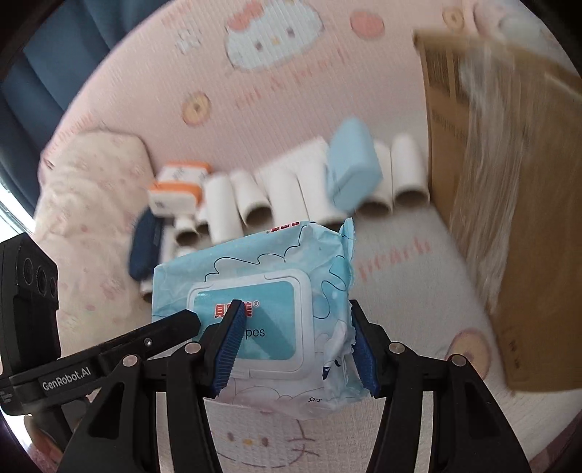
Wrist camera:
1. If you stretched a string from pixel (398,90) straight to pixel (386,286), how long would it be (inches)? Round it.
12
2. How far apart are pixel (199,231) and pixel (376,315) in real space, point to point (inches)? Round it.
10
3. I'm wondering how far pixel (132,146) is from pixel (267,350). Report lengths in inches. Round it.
18
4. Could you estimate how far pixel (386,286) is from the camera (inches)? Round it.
8
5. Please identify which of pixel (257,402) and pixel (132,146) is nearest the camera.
pixel (257,402)
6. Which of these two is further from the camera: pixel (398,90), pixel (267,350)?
pixel (398,90)
